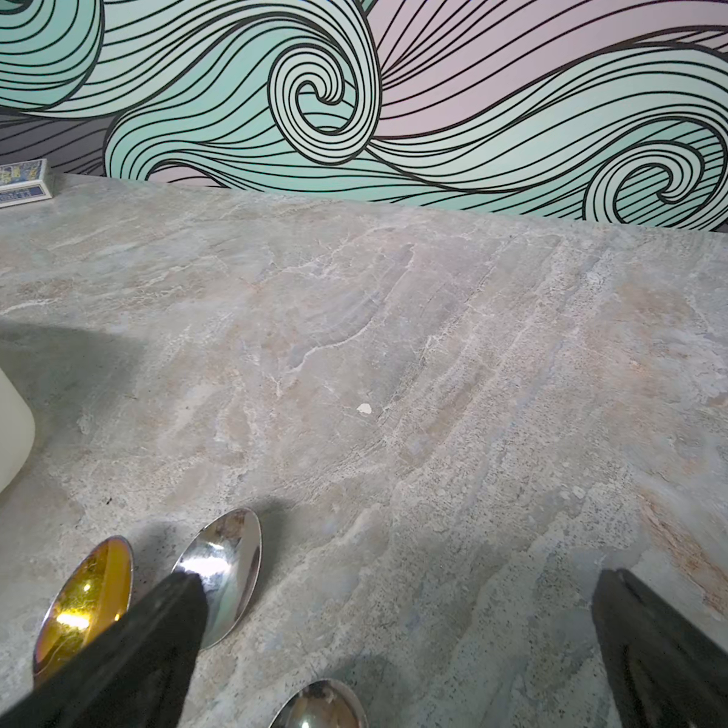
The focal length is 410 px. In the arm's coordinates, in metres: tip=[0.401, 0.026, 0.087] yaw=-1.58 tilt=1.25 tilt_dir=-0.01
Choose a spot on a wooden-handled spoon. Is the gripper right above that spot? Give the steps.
Wooden-handled spoon: pixel (321, 703)
Where the gripper would land: (388, 670)
Gap right in the picture ≈ -0.023 m
Gap up in the picture ≈ -0.010 m
Picture right, in the arm's axes = (cos(yaw), sin(yaw)) = (cos(-1.58), sin(-1.58)) = (-0.009, -1.000)
Picture up, in the arm's axes = (-sin(yaw), cos(yaw)) = (1.000, -0.009)
Move = gap right × picture right + gap up × picture up = -0.023 × (-0.009, -1.000) + (-0.010) × (1.000, -0.009) = (-0.010, 0.023) m
Goal = tip + move = (0.401, 0.026) + (-0.010, 0.023) = (0.391, 0.049) m
Distance to move = √((-0.010)² + 0.023²) = 0.025 m
Lined up (within 0.02 m)? 0.025 ≥ 0.02, so no
